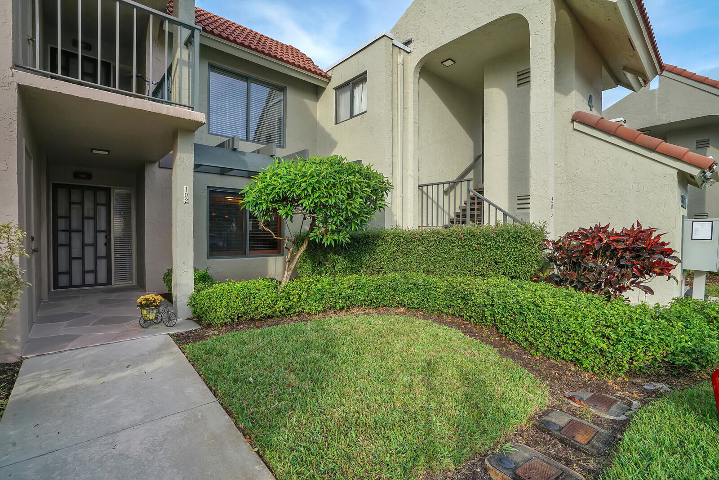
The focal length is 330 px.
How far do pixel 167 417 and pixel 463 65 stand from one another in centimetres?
923

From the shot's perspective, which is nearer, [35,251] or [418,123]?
[35,251]

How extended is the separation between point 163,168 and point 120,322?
3950mm

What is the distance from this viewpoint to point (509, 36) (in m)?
7.10

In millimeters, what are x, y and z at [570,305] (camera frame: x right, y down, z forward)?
(2531, 787, 3992)

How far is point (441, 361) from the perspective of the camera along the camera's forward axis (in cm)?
376

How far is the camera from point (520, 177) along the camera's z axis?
7289 mm

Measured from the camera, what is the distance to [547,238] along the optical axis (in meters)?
6.11

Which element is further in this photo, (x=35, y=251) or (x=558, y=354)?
(x=35, y=251)

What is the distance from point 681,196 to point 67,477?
8.58 metres

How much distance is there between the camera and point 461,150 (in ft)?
31.6

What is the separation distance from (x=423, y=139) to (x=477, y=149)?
2.22m

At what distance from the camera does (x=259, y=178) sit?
18.7ft

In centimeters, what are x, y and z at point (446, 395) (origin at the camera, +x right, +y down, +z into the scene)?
(79, 141, 302)

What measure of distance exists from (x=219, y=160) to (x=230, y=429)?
5163mm

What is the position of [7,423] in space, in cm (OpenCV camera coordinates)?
(-277, 144, 262)

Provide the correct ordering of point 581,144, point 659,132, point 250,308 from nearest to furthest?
point 250,308, point 581,144, point 659,132

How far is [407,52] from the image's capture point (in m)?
8.40

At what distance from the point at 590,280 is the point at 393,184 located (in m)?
4.72

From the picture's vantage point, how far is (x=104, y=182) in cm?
811

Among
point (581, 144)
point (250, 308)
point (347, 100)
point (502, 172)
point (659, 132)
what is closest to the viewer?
point (250, 308)

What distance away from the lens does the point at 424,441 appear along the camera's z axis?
2387mm

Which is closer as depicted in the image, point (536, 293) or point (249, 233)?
point (536, 293)
